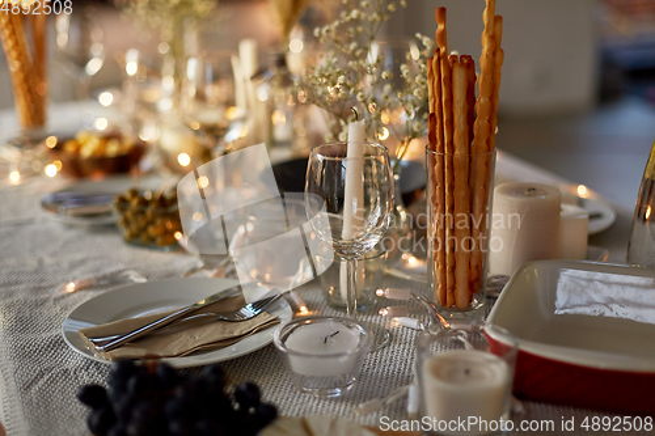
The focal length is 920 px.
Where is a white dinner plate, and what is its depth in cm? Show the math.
Pixel: (164, 301)
Endpoints: (72, 312), (290, 320)
Span in pixels = sqrt((290 - 72)^2 + (320 - 312)^2) = 218 px
Physical span: about 22.1 cm
Depth = focal length * physical span / span in pixels = 920 * 22.1 / 218 = 93.3 cm
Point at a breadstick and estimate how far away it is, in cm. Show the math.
Pixel: (447, 169)
Endpoints: (444, 22), (449, 305)
Span in pixels = sqrt((449 - 444)^2 + (305 - 22)^2) = 283 px
Physical span: about 24.8 cm
Depth = focal length * physical span / span in pixels = 920 * 24.8 / 283 = 80.6 cm
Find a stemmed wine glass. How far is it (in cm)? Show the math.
Pixel: (355, 211)
Endpoints: (342, 143), (374, 347)
Span in pixels = sqrt((374 - 342)^2 + (347 - 143)^2) = 206 px
Physical span: about 18.4 cm
Depth = focal length * physical span / span in pixels = 920 * 18.4 / 206 = 82.2 cm
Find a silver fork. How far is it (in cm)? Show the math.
Pixel: (210, 317)
Endpoints: (93, 345), (280, 296)
Span in pixels = sqrt((280 - 93)^2 + (345 - 296)^2) = 193 px
Physical span: about 18.5 cm
Depth = focal length * physical span / span in pixels = 920 * 18.5 / 193 = 88.2 cm
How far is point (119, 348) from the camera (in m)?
0.819
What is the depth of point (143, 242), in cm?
114.4
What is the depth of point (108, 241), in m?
1.184
